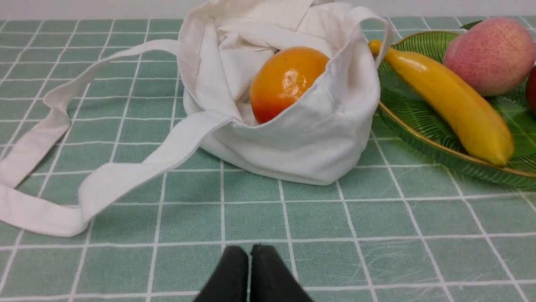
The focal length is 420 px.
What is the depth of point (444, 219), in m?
0.317
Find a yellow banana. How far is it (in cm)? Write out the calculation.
Pixel: (477, 123)
Endpoints: (439, 114), (469, 86)
Span in the image = √((469 − 439)² + (114 − 86)²) = 41 px
Actual span ≈ 3.5 cm
Distance from the camera = focal length × actual span ÷ span in the image = 420 × 3.5 ÷ 41 = 35.9 cm
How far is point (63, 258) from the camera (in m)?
0.286
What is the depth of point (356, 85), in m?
0.334
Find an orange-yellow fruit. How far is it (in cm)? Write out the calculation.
Pixel: (289, 72)
Endpoints: (252, 110), (313, 48)
Span in the image = √((313 − 252)² + (110 − 48)²) = 87 px
Actual span ≈ 7.1 cm
Distance from the camera = focal length × actual span ÷ span in the image = 420 × 7.1 ÷ 87 = 34.3 cm
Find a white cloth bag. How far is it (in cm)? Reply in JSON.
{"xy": [304, 147], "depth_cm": 30.0}
